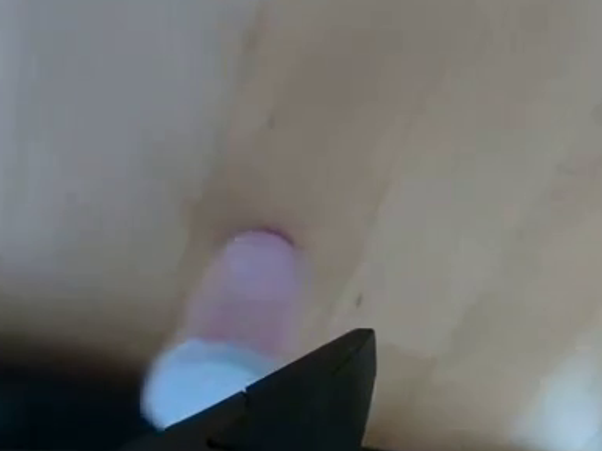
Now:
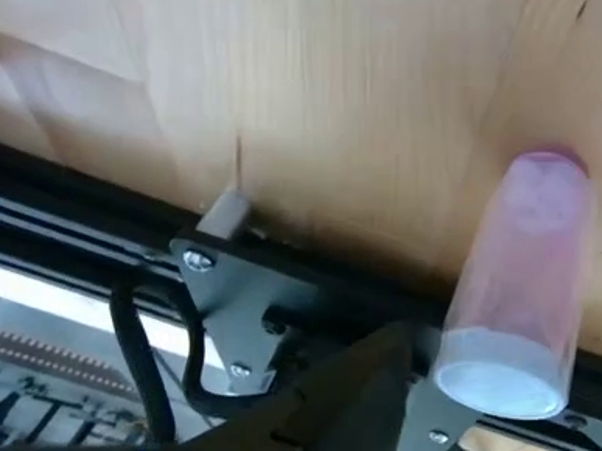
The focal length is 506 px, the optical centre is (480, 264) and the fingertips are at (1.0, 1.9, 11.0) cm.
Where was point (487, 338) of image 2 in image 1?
[198, 346]
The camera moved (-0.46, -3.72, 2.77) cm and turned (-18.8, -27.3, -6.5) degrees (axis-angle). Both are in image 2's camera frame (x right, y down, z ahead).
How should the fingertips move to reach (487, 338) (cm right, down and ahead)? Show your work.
In image 1: (198, 346)
Lens distortion: small
With the camera's turn undone = (198, 346) rotated by (18.8, 27.3, 6.5) degrees = (467, 160)
Shift in y = 160 - 338 = -178 px
Pixels from centre = 160 - 264 = -104 px
Depth = (focal length · move down - pixels from centre · move ahead) / shift = (506 · (-3.72) - (-104) · 2.77) / (-178) = (-1882.32 - (-288.08)) / (-178) = -1594.24 / (-178) = 9.0 cm
Right of the camera = (x - centre x) · depth / focal length = (487 - 480) · 9.0 / 506 = 0.1 cm
Down from the camera = (y - centre y) · depth / focal length = (338 - 264) · 9.0 / 506 = 1.3 cm
Offset = (right, down, depth) - fingertips = (0.1, 1.3, 9.0) - (1.0, 1.9, 11.0) = (-0.9, -0.6, -2.0) cm
Would the fingertips close on that exact spot? maybe
